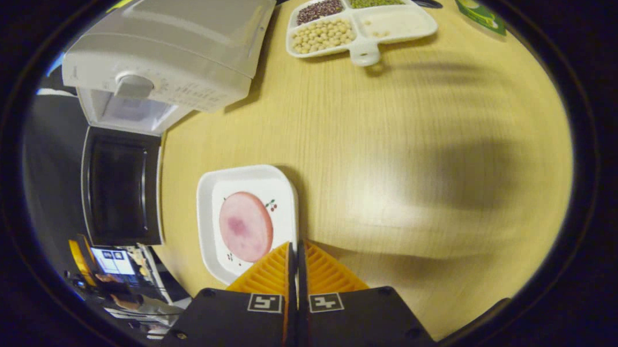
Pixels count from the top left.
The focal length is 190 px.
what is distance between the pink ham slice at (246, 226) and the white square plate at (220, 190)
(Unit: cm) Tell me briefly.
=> That's roughly 6.9 centimetres.
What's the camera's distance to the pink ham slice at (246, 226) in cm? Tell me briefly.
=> That's 17.5 centimetres.
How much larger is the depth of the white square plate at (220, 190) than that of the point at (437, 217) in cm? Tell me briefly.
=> About 10.4 centimetres.
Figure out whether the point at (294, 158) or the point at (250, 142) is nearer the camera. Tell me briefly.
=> The point at (294, 158) is closest.
